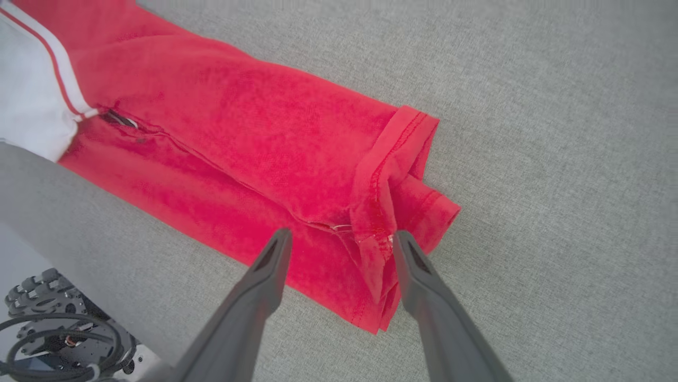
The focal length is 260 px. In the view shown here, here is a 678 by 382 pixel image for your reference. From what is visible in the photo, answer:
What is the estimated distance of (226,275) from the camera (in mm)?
193

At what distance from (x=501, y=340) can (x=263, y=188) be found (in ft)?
0.601

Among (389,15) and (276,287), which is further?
(389,15)

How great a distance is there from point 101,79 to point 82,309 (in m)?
0.452

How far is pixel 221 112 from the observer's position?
7.17 inches

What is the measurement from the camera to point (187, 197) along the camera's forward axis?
19.1 centimetres

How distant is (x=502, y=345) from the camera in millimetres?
162

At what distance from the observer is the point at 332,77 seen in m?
0.195

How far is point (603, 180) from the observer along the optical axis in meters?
0.169

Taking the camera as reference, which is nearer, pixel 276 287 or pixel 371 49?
pixel 276 287

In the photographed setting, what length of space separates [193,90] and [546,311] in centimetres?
28.0

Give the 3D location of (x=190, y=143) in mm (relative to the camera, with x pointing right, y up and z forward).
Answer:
(-105, 33, 185)

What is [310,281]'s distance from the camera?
17.8cm

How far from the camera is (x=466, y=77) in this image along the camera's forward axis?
0.610 feet

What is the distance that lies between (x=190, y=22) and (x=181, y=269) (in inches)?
8.17

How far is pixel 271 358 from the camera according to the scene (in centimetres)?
18.6

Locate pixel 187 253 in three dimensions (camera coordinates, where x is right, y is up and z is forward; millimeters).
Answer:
(-116, -49, 200)

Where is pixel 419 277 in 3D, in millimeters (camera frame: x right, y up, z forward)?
(26, -28, 82)

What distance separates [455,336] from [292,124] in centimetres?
15.1

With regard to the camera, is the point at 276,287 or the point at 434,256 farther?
the point at 434,256

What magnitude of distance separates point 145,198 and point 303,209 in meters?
0.130
